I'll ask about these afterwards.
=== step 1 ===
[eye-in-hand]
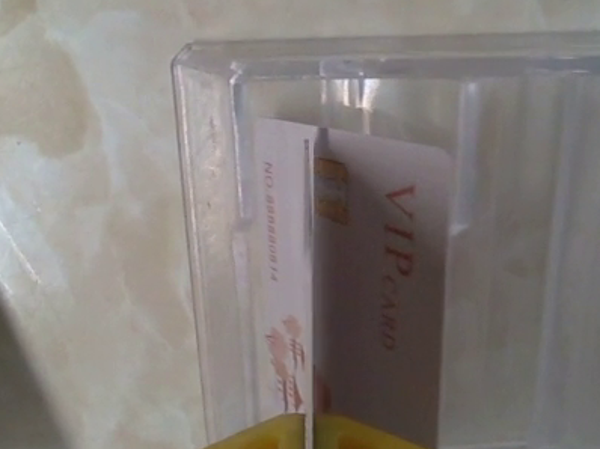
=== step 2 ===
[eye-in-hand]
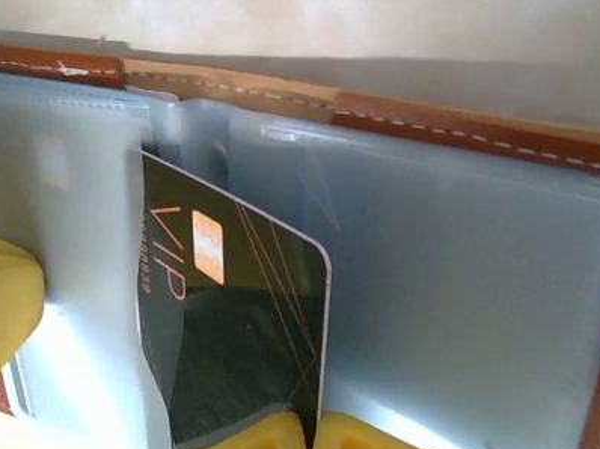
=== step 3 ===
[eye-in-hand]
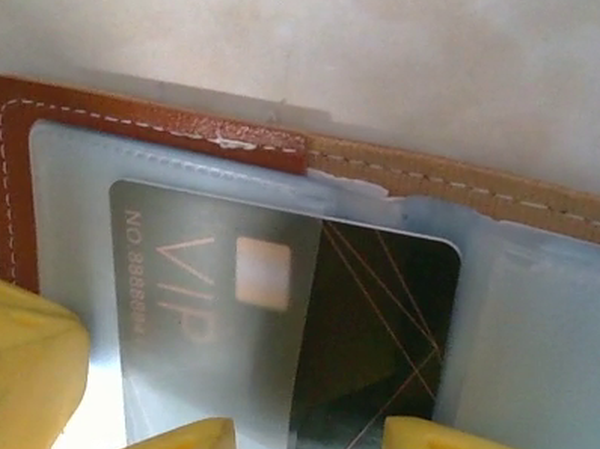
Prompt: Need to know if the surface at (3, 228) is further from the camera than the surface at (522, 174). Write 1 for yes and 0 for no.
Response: 1

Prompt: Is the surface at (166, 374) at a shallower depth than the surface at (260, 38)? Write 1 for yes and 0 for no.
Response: 0

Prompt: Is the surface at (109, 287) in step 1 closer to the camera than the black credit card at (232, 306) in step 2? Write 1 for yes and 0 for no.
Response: 0

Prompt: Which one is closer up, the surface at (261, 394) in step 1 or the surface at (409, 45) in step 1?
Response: the surface at (409, 45) in step 1

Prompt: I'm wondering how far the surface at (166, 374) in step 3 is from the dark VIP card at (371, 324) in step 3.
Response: 4.0 cm

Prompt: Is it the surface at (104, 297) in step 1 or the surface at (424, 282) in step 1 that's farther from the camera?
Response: the surface at (104, 297) in step 1

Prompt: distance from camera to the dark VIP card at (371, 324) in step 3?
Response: 8.9 cm

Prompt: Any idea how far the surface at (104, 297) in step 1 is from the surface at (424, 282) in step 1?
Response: 8.7 cm

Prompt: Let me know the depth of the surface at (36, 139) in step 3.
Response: 10.1 cm

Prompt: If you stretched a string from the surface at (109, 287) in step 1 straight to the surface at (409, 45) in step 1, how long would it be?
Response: 9.0 cm

